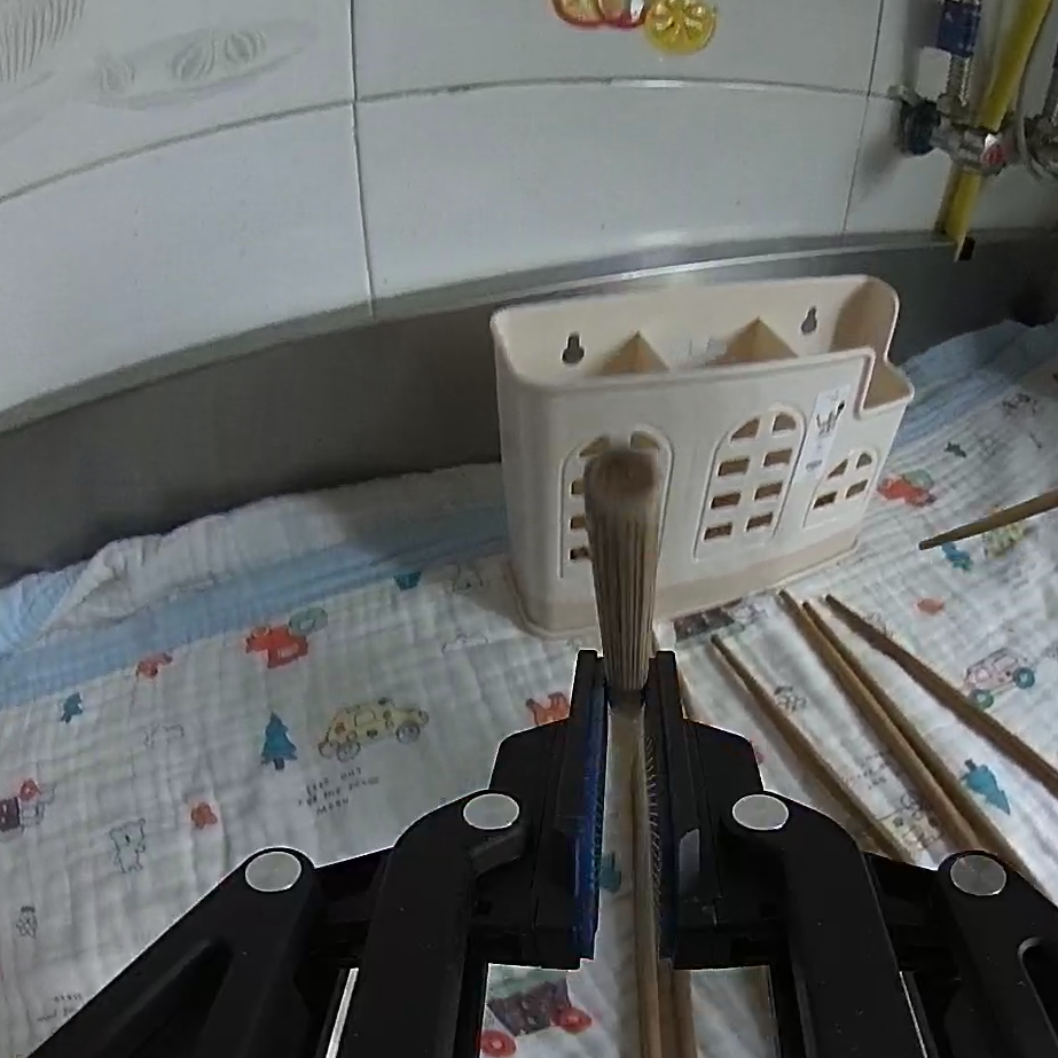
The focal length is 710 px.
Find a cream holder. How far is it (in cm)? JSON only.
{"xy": [703, 443], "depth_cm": 27.7}
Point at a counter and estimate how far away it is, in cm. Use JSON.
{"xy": [165, 762], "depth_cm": 25.2}
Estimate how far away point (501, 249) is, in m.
0.368
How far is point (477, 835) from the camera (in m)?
0.070
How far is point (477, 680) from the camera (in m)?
0.309
